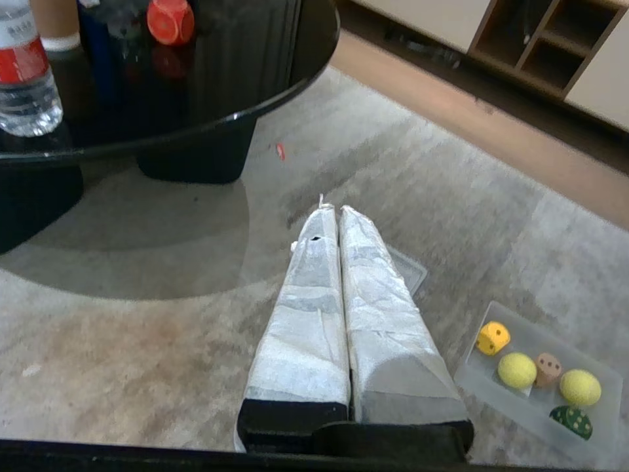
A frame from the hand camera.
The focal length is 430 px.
Could you estimate how far the surface at x=457, y=137 is from the camera?

Its depth is about 54.9 inches.

What's the depth of the surface at x=246, y=259 in this frame?

Estimated at 36.0 inches.

Can you tell how far the surface at x=607, y=413 is from the camera?

31.3 inches or so.

What's the straight distance from the grey rug at x=73, y=341 over to the surface at x=246, y=259?

Roughly 14.2 inches.

